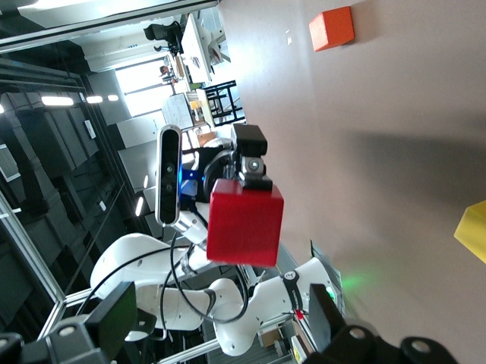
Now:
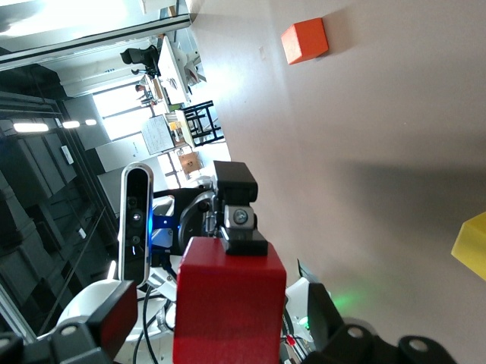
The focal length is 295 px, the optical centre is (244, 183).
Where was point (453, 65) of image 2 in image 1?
[472, 61]
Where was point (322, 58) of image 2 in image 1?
[347, 46]
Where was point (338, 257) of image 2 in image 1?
[350, 239]
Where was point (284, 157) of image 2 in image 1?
[304, 140]
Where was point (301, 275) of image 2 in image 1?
[313, 255]
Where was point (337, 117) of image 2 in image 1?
[358, 104]
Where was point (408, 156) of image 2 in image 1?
[423, 145]
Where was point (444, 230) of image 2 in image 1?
[451, 215]
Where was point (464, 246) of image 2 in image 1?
[466, 229]
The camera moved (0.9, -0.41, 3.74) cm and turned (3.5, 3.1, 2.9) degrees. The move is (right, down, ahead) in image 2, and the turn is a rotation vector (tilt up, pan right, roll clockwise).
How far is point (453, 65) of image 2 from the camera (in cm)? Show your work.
Same point in image 1: (472, 61)
Lens distortion: small
Corrected for the turn = (472, 61) rotated by (-3.5, -3.1, -2.9) degrees = (437, 76)
Disparity in x = 437 - 453 = -16 px
Pixels from centre = 437 - 244 = 193 px
Depth = (focal length * move right - pixels from centre * move ahead) / disparity = (295 * 0.9 - 193 * 3.74) / (-16) = (265.5 - 721.82) / (-16) = -456.32 / (-16) = 28.5 cm
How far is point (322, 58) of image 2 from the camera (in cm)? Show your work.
Same point in image 1: (347, 46)
Lens distortion: small
Corrected for the turn = (347, 46) rotated by (-3.5, -3.1, -2.9) degrees = (321, 65)
Disparity in y = 65 - 58 = 7 px, too small to triangulate
Depth ≈ 46.8 cm
